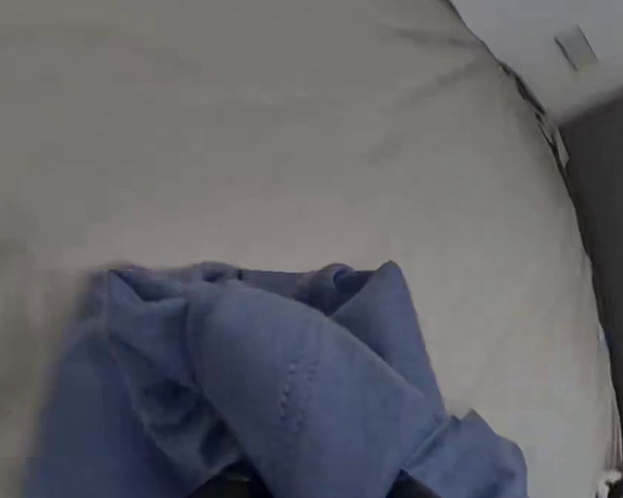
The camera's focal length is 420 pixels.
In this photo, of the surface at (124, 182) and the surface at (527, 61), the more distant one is the surface at (527, 61).
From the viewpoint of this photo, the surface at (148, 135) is 259 mm away.
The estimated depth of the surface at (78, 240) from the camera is 203 mm.
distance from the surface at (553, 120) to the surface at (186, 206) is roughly 1308 mm
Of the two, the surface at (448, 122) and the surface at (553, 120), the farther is the surface at (553, 120).
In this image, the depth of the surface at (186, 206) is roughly 253 mm.
